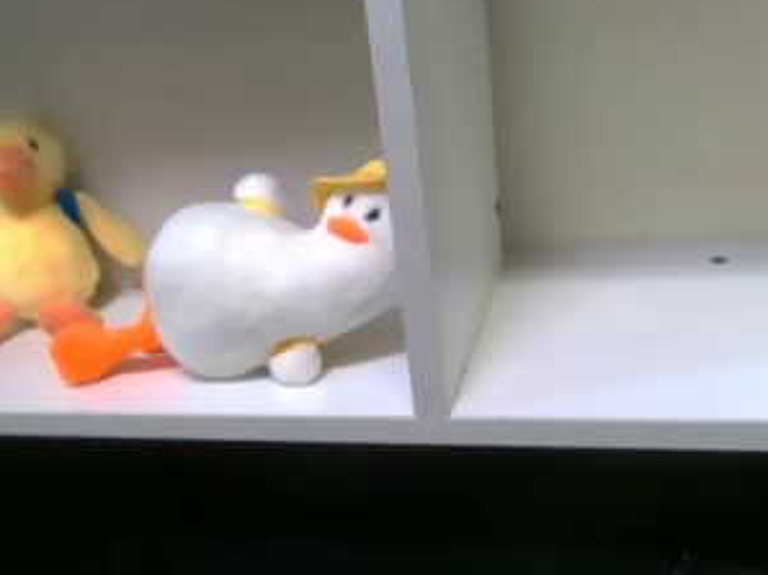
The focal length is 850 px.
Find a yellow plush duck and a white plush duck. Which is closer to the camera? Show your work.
Yellow plush duck: at (39, 269), depth: about 45.8 cm
White plush duck: at (261, 284), depth: about 34.8 cm
Comparison: 34.8 < 45.8
Closer to the camera: white plush duck
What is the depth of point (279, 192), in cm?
39.7
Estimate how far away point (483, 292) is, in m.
0.40
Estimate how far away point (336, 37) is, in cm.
44.2
